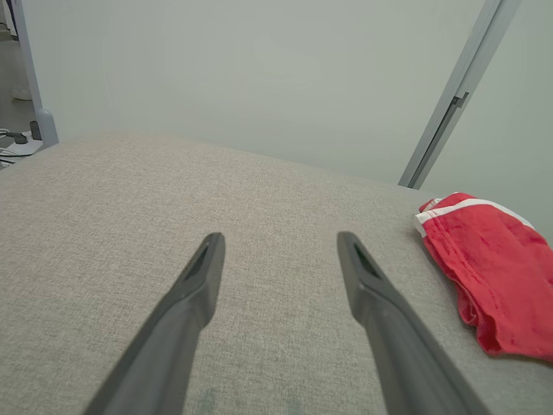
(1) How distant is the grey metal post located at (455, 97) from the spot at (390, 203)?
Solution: Approximately 491 mm.
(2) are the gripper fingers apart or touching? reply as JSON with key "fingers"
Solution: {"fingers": "apart"}
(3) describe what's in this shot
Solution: Two grey gripper fingers reach over a beige-grey textured surface with a red and white cloth item on the right and pale panels behind.
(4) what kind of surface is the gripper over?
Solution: beige-grey fabric-textured surface
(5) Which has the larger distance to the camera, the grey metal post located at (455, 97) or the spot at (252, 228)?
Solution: the grey metal post located at (455, 97)
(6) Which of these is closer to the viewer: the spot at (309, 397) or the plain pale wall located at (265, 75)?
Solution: the spot at (309, 397)
